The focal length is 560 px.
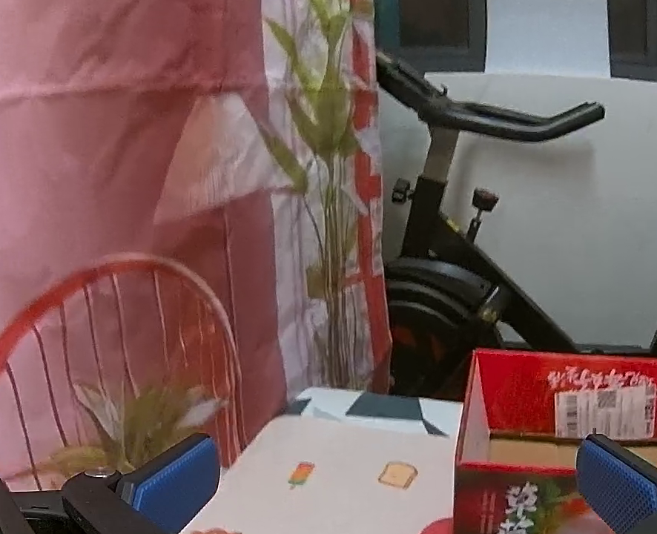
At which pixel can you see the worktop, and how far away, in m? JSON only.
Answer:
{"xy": [331, 498], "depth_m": 0.578}

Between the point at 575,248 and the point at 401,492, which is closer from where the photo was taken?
the point at 401,492

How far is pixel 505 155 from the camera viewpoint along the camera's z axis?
1.290 metres

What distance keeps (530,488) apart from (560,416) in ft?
0.742

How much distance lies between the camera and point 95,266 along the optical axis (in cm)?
42.3

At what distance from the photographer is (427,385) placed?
1.199 metres

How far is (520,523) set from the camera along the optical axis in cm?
42.8

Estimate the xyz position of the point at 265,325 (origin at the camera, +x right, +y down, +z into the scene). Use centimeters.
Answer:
(-8.1, 7.5, 71.0)

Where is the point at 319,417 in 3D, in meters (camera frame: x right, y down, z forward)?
(-0.015, 0.206, 0.748)

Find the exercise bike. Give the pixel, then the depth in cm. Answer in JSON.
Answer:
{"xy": [498, 284], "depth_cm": 111.1}

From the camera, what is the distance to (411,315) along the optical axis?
117.5 centimetres

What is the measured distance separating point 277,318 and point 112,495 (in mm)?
654

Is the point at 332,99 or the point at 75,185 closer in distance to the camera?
the point at 75,185

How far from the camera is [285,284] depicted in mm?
745

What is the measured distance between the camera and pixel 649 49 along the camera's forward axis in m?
1.175

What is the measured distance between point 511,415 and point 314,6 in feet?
2.041

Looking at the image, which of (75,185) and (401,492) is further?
(401,492)

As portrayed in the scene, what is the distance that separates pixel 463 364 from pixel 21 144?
99.7 cm

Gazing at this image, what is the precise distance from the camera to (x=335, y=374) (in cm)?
92.6

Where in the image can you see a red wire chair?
(109, 371)
